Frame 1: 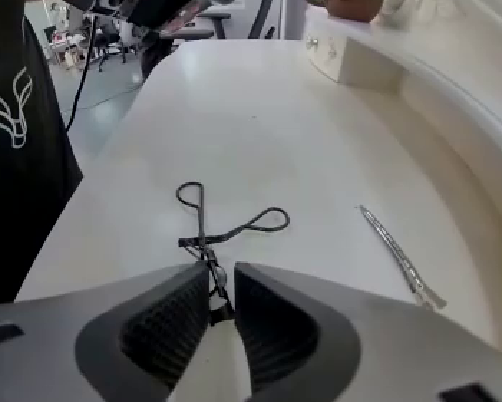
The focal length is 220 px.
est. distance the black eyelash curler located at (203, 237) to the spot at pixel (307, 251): 2.6 inches.
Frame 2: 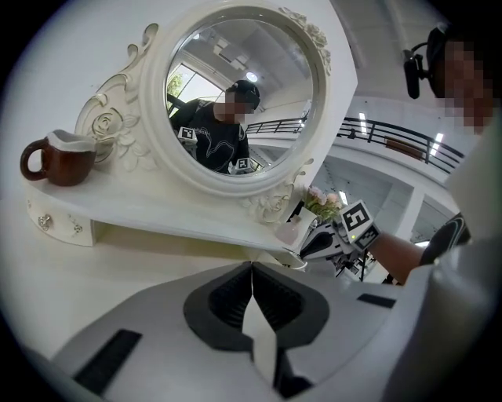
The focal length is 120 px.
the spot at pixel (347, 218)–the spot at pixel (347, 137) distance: 128.8 inches.
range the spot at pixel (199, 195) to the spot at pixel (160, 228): 5.5 inches.
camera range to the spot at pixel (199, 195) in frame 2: 11.1 inches.
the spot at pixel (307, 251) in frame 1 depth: 5.4 inches.
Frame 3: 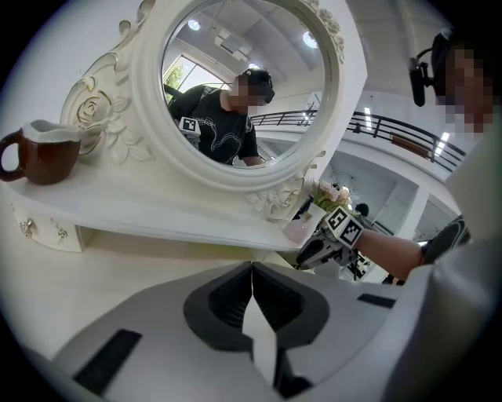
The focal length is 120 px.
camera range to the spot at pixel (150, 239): 7.4 inches.
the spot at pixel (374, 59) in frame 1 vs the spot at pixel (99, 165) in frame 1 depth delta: 3.5 inches.
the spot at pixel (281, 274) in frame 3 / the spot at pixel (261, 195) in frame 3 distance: 10.7 inches.
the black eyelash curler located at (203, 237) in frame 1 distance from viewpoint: 5.4 inches.
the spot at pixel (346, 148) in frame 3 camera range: 74.7 inches.
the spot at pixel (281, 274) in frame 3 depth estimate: 3.1 inches.
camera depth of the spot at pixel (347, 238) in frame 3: 9.2 inches.
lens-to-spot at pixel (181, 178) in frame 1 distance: 6.6 inches.
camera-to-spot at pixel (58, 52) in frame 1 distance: 84.6 inches.
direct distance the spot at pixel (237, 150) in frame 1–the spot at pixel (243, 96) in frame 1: 4.3 inches.
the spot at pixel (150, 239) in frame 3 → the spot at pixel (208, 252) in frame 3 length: 5.2 inches.
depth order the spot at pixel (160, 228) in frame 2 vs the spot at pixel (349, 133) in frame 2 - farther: The spot at pixel (349, 133) in frame 2.
